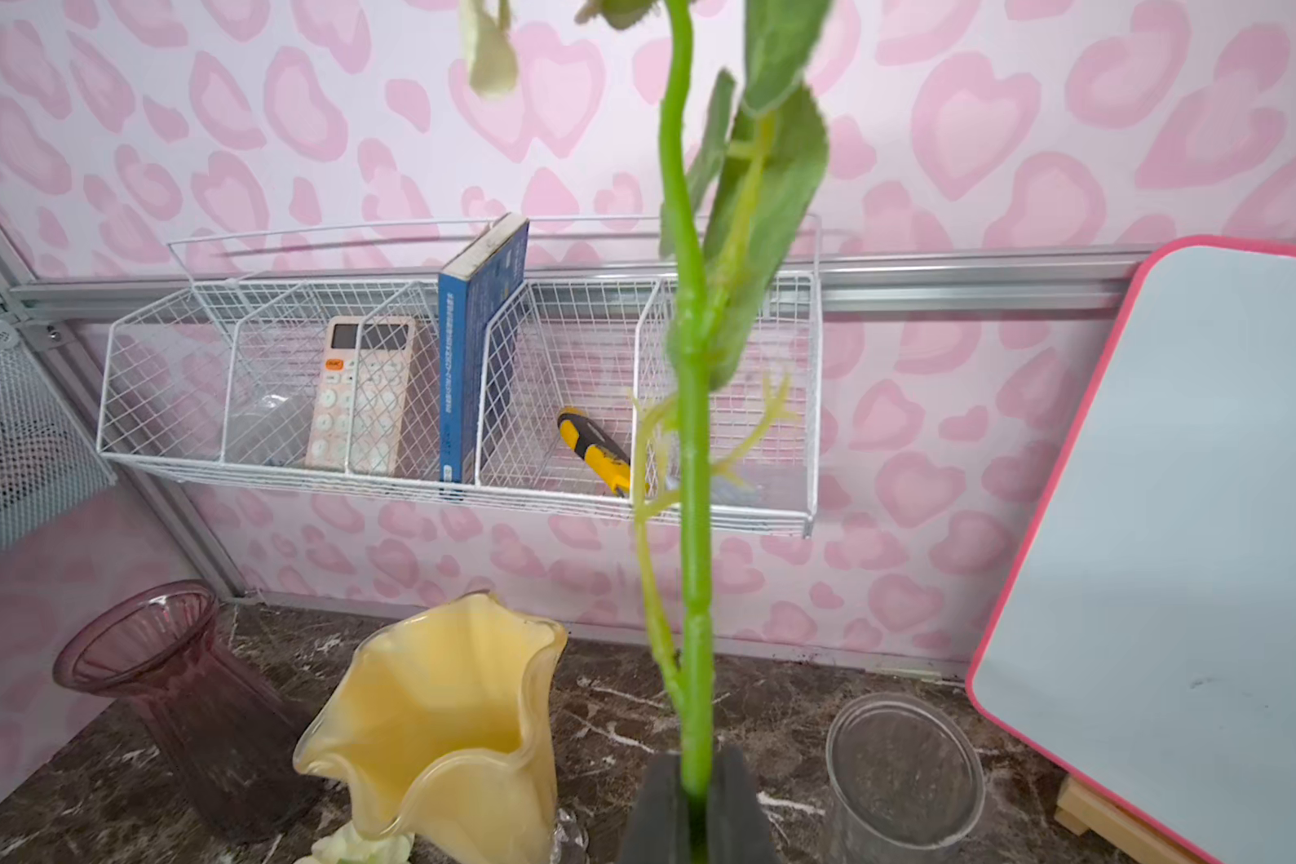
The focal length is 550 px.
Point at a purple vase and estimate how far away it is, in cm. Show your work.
Position in the image: (242, 740)
Edges: (107, 611), (311, 804)
Apparent size = √((311 − 107)² + (804 − 611)²) = 281 px
Physical size ≈ 22.6 cm
Depth = focal length × physical size ÷ apparent size = 550 × 22.6 ÷ 281 = 44.2 cm
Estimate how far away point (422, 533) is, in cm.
66.7
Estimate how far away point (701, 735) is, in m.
0.08
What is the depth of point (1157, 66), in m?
0.32
